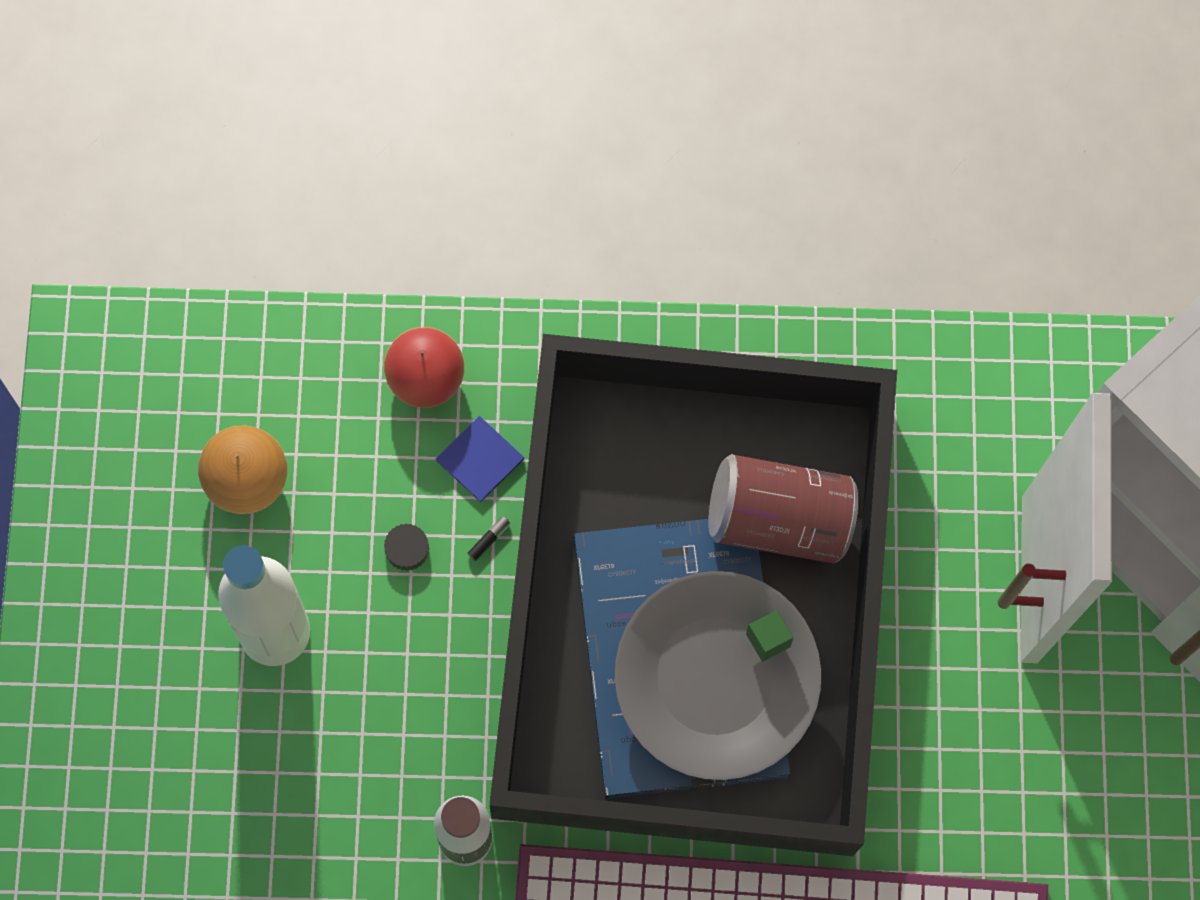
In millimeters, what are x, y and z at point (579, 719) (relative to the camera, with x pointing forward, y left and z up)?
(2102, 17, -225)

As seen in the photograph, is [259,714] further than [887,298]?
No

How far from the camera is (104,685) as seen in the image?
2.105 metres

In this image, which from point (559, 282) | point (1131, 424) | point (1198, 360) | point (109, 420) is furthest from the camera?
point (559, 282)

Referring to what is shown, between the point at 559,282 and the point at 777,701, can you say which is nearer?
the point at 777,701

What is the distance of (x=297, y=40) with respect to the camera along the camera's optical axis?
120.47 inches

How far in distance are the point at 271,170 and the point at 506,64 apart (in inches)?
12.31

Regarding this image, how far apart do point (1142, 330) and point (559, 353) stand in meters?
0.519

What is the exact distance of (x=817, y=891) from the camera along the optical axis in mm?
2052

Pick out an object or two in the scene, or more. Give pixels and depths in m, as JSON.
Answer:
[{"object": "plate", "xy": [715, 677], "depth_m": 2.081}, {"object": "cap", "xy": [406, 547], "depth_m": 2.129}]

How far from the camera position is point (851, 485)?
6.845ft

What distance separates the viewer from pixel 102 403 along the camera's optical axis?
7.137 ft

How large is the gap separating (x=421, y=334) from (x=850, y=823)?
0.544 m

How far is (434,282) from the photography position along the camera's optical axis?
117.10 inches

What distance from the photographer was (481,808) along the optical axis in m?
1.983

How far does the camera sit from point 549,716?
210.3 centimetres

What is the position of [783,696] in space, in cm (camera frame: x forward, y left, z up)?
(207.9, -15.1, -20.3)

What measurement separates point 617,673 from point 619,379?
10.73 inches
